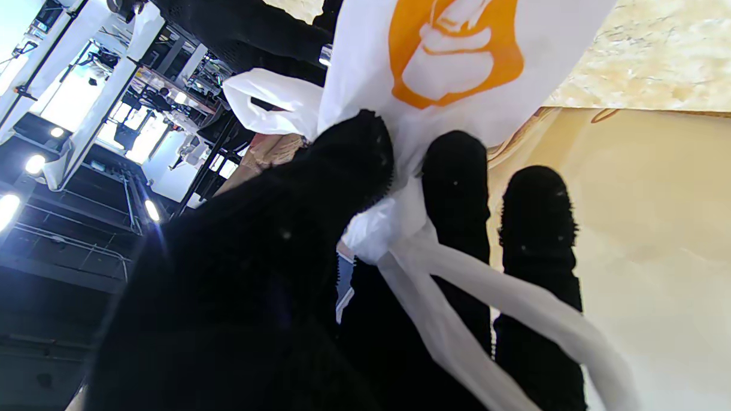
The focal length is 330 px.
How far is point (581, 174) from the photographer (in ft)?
1.229

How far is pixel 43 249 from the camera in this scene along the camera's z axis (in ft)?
10.676

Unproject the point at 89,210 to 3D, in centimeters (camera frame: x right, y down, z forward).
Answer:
(-321.1, 5.6, 376.0)

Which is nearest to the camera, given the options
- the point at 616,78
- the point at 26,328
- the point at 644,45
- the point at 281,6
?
the point at 644,45

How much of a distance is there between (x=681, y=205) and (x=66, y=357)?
4.212 m

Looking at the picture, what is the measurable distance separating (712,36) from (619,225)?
6.84 inches

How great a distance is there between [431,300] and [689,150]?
15.67 inches

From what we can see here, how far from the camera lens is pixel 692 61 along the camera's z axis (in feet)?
0.902

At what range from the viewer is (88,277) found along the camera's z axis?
3416 millimetres

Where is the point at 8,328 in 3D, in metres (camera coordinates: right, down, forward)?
(-3.069, 1.053, 2.727)

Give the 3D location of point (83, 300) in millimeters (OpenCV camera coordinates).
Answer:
(-2861, 959, 3263)

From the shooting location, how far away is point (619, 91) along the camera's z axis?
0.344 m

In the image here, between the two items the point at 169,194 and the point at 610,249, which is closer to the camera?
the point at 610,249

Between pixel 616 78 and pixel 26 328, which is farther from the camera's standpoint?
pixel 26 328

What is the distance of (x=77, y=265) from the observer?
11.159ft

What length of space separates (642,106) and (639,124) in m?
0.021

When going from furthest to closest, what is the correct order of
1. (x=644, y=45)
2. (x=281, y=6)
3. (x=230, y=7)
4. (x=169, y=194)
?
(x=169, y=194), (x=281, y=6), (x=644, y=45), (x=230, y=7)

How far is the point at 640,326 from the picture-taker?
289 mm

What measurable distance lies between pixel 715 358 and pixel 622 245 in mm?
110

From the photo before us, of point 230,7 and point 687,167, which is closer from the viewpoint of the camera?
point 230,7

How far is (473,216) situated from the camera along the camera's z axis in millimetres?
102

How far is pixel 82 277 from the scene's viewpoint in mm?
3366

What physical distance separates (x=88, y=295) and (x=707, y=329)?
4.444 metres
